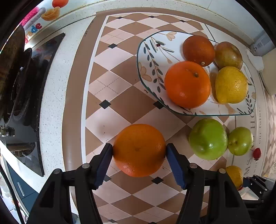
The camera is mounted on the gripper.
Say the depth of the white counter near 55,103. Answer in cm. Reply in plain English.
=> Approximately 16.0cm.
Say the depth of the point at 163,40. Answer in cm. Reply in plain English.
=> Approximately 14.8cm.
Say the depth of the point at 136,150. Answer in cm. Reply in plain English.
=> Approximately 9.9cm.
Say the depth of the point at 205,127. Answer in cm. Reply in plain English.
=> Approximately 10.8cm.
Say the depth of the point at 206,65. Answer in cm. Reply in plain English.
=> Approximately 12.7cm.
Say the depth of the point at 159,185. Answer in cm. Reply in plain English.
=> Approximately 14.2cm.
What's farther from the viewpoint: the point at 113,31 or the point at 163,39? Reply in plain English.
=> That would be the point at 113,31.
